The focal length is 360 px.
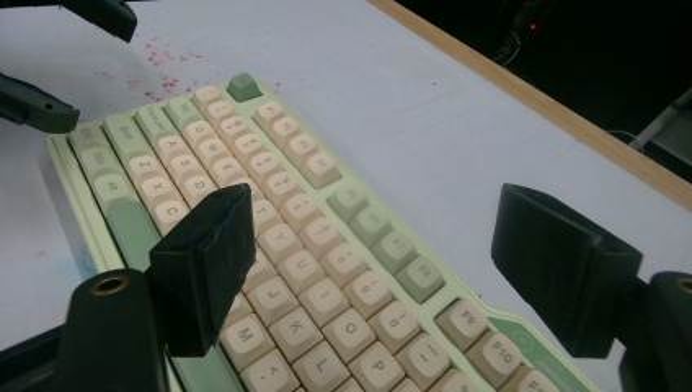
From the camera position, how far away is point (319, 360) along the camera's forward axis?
14.4 centimetres

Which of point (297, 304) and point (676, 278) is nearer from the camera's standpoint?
point (676, 278)

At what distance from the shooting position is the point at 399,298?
0.17m

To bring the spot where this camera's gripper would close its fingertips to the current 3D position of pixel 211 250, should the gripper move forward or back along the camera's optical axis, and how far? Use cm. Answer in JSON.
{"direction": "back", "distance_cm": 4.3}

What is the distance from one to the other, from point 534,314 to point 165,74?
332mm

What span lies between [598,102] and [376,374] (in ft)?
5.61

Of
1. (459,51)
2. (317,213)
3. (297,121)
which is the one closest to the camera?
(317,213)

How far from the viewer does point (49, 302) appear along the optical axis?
167 millimetres

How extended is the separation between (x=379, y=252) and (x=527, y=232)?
0.10 metres

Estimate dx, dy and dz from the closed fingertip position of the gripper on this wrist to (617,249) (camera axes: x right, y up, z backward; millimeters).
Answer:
(43, -4, 46)

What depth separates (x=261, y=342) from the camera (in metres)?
0.14

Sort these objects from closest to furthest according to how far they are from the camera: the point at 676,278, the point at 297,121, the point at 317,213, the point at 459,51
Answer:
the point at 676,278, the point at 317,213, the point at 297,121, the point at 459,51

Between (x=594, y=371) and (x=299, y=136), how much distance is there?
216 mm

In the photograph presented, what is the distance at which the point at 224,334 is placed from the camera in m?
0.14

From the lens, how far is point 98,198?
0.18 m

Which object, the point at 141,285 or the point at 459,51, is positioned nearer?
the point at 141,285

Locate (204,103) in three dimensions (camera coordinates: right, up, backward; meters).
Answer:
(-0.093, 0.061, -0.234)

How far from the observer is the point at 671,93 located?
121.6 cm

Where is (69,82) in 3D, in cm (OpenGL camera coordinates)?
(-21.2, 8.7, -27.1)

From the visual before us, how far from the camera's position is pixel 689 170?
1218 mm

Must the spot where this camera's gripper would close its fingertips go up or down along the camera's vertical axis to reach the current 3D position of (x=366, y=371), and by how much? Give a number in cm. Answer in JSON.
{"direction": "down", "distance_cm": 6.5}

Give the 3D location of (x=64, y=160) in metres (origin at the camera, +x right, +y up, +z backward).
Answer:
(-0.157, 0.019, -0.197)

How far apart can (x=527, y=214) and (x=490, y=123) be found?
11.29 inches

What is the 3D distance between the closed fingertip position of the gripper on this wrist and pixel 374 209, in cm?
7.9

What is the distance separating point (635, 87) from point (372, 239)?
161.3cm

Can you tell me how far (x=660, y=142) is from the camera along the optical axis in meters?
1.26

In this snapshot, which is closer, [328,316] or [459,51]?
[328,316]
